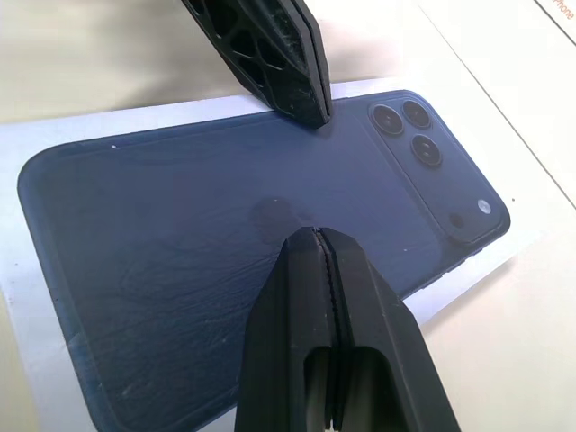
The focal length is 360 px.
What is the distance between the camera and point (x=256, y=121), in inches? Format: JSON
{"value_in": 4.8}
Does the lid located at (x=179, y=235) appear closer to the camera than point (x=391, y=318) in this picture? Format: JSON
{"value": false}
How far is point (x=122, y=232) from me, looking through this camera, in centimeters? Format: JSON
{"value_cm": 8.7}
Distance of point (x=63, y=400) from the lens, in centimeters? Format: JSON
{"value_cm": 6.8}
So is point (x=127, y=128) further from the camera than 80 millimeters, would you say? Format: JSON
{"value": true}
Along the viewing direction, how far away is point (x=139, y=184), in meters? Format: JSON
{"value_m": 0.095}
